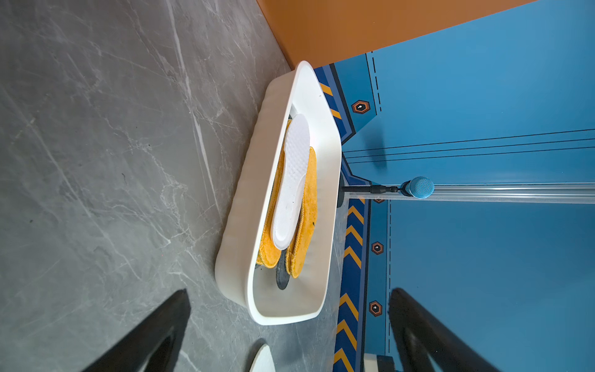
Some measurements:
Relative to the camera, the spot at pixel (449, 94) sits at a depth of 45 centimetres.
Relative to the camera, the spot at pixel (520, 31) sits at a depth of 33 centimetres.
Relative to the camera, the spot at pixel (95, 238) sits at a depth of 16 centimetres.
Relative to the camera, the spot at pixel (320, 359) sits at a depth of 56 centimetres.
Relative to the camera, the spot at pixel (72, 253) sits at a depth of 15 centimetres.
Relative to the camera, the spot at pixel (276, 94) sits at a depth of 31 centimetres.
